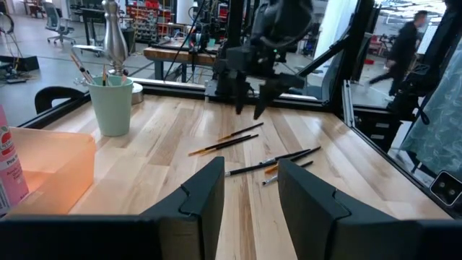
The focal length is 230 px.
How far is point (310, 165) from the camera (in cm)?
46.3
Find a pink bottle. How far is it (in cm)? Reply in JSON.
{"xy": [13, 186], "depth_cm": 26.0}
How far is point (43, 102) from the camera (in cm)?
55.5
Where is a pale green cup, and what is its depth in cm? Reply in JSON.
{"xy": [111, 97], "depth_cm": 43.5}
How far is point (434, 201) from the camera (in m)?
0.39
